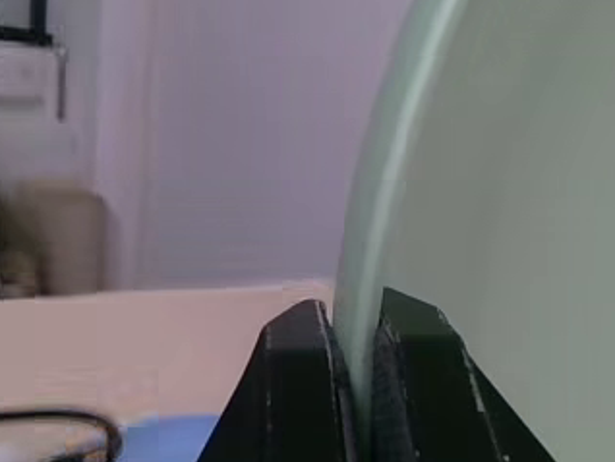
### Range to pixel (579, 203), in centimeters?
12.3 centimeters.

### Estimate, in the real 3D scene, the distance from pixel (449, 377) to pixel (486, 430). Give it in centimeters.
0.6 centimeters.

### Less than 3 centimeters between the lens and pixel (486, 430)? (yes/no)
No.

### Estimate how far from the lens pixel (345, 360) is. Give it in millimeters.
79 millimeters.

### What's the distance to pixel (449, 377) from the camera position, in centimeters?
7.3 centimeters.

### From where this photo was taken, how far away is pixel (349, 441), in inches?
2.6 inches.

